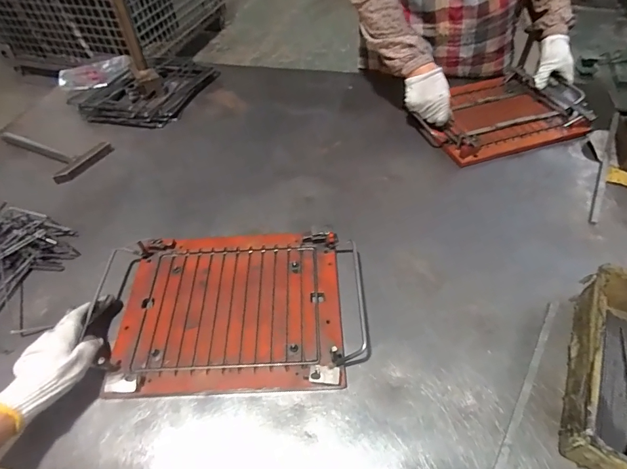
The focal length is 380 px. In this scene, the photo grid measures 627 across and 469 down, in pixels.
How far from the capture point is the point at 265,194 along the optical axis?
2.350 ft

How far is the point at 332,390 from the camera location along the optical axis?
0.475 m

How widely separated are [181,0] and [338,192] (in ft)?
7.747

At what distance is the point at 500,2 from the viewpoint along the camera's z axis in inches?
31.16

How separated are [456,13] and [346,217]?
1.698 feet

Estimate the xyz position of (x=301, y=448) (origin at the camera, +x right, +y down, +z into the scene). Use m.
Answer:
(-0.014, 0.247, 0.440)

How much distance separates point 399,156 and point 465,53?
329 millimetres

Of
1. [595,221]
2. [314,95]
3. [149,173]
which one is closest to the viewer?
[595,221]

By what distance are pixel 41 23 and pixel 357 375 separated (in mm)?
2653

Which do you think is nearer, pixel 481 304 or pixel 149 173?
pixel 481 304

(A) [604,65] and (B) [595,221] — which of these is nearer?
(B) [595,221]

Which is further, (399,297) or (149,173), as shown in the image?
(149,173)

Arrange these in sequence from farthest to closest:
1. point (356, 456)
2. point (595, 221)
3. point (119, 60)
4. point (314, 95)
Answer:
point (119, 60)
point (314, 95)
point (595, 221)
point (356, 456)

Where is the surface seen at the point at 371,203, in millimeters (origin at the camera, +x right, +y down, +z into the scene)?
(102, -55, 672)

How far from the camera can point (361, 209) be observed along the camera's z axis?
26.08 inches

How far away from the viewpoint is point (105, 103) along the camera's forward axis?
87.7 centimetres

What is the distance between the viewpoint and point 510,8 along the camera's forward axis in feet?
2.658

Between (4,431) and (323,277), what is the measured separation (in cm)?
39.7

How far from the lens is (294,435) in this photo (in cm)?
44.8

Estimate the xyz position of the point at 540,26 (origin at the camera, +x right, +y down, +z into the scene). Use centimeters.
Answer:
(47.7, -43.7, 79.9)

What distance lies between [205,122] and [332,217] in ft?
1.409

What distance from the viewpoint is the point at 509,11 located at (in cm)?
81.5

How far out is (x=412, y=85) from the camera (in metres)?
0.739
